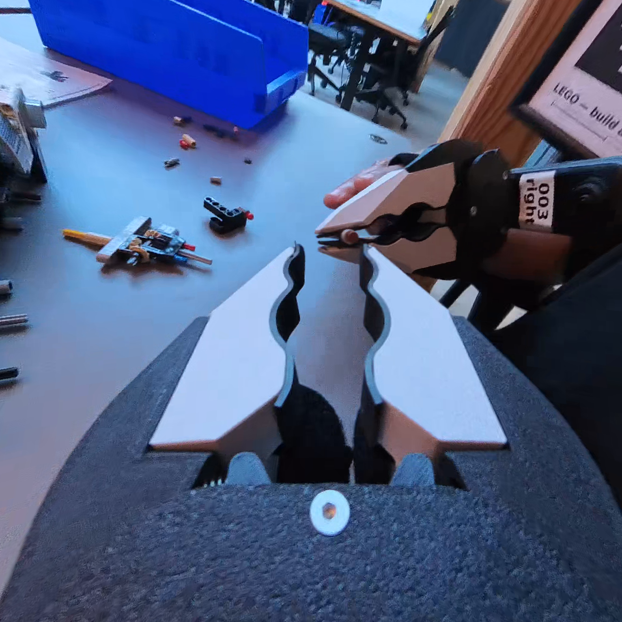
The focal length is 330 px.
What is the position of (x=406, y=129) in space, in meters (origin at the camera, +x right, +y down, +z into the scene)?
(0.983, -1.867, 3.144)

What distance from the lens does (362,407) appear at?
0.203 metres

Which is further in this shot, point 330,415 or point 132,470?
point 330,415

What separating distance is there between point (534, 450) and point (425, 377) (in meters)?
0.024

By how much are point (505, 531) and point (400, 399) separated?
0.028m

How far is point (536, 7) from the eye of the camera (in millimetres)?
505

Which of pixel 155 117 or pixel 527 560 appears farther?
pixel 155 117

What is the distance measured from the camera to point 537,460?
60 mm

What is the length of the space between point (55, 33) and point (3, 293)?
0.397m

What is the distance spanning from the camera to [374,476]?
180 mm

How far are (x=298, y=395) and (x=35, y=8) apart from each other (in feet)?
1.727

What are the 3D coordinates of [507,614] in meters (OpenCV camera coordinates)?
(0.025, 0.037, 0.042)

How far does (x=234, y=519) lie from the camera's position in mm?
53

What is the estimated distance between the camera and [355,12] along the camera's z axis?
213.6 cm

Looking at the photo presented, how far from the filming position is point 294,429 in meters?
0.185

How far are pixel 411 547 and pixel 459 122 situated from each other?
830mm

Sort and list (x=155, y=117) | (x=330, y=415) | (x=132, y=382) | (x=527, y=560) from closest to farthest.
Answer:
1. (x=527, y=560)
2. (x=132, y=382)
3. (x=330, y=415)
4. (x=155, y=117)

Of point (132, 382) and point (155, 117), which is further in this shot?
point (155, 117)

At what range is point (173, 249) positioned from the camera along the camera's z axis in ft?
0.765

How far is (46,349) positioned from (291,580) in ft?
0.623

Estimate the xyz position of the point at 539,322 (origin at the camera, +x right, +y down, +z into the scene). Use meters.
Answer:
(0.190, 0.009, 0.258)

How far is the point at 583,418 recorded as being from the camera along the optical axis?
19.8 centimetres

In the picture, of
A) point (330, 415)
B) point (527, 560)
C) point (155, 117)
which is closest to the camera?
point (527, 560)
